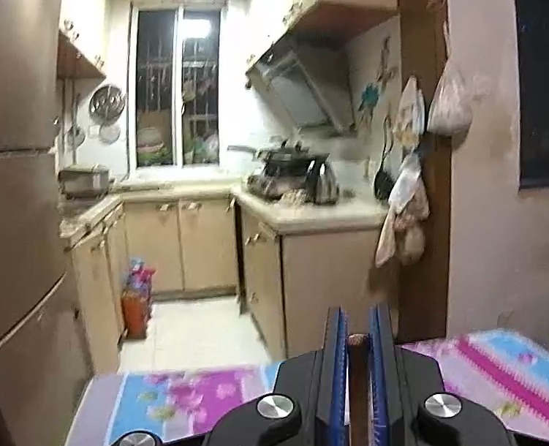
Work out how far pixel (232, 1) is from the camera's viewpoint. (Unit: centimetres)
Maybe 336.9 cm.

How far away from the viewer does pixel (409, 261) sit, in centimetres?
Pixel (409, 261) sits about 167.1 cm away.

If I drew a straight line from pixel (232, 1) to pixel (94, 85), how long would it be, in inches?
About 51.1 in.

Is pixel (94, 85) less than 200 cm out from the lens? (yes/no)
No

